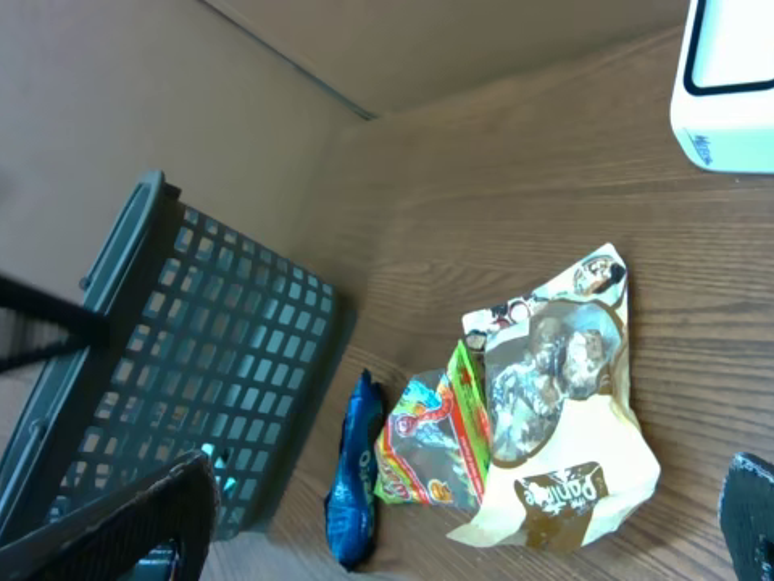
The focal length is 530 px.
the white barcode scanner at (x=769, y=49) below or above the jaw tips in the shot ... above
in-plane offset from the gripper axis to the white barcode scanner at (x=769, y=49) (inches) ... 7 to the right and 3 up
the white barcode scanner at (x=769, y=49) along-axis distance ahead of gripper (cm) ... 27
